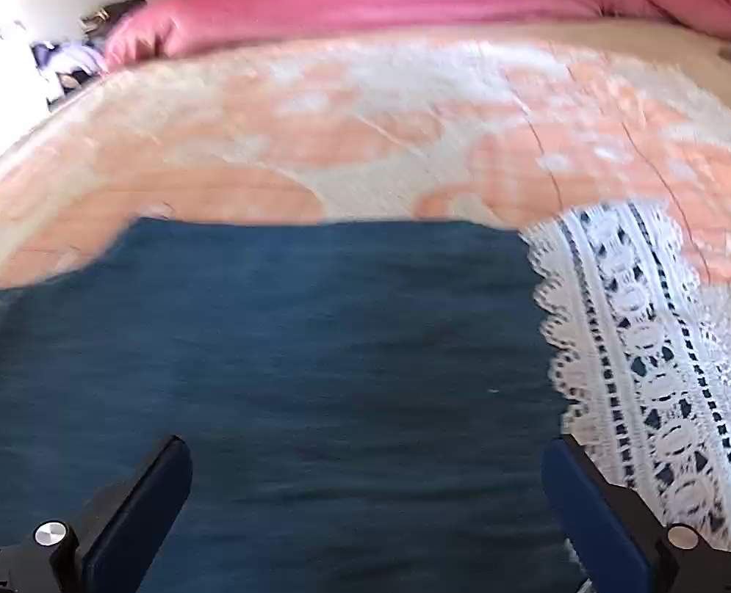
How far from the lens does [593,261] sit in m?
0.164

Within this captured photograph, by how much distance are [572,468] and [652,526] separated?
2.5 centimetres

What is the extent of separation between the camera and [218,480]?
13.5 cm

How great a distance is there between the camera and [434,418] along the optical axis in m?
0.139

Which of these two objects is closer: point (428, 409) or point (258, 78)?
point (428, 409)

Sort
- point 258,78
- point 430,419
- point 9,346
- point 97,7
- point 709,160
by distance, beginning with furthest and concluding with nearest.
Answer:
1. point 97,7
2. point 258,78
3. point 709,160
4. point 9,346
5. point 430,419

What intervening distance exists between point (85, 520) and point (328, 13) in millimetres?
848

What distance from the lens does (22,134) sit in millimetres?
688

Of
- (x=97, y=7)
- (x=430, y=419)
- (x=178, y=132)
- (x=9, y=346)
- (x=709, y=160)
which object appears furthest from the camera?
(x=97, y=7)

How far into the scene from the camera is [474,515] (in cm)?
11.4

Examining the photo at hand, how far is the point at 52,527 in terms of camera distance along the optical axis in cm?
5.9

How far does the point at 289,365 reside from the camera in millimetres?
167

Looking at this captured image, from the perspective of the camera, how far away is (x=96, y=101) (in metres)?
0.664

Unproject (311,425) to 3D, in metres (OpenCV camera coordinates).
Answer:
(-0.018, 0.043, 0.146)

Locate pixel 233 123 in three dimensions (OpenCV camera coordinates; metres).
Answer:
(-0.126, -0.169, 0.404)

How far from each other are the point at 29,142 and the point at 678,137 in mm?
903

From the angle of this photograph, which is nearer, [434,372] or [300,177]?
[434,372]

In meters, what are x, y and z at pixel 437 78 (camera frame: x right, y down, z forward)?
(0.073, -0.222, 0.418)

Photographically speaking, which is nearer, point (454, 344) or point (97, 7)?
point (454, 344)

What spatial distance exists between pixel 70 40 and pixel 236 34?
4.833 ft

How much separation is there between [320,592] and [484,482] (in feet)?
0.187

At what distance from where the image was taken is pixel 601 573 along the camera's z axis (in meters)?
0.066

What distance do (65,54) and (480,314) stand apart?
2093 mm
